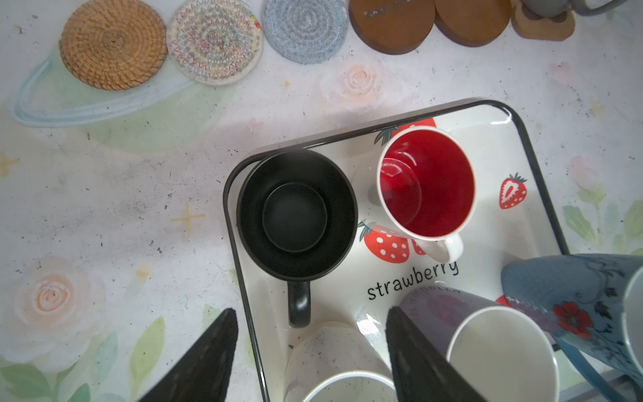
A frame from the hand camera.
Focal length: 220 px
what depth is the tray seen at 504,120 at
Report lengths in m. Return JSON.
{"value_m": 0.273}
how far is the tray seen at 504,120 from the spot at pixel 58,135 in real life
Report lengths in m. Return JSON.
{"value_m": 0.499}
depth check: the spot at pixel 508,384 vs the spot at pixel 234,101, which is farther
Return JSON.
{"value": "spot at pixel 234,101"}
Distance of the spot at pixel 365,325 from the lens, in m? Return JSON.
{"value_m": 0.236}
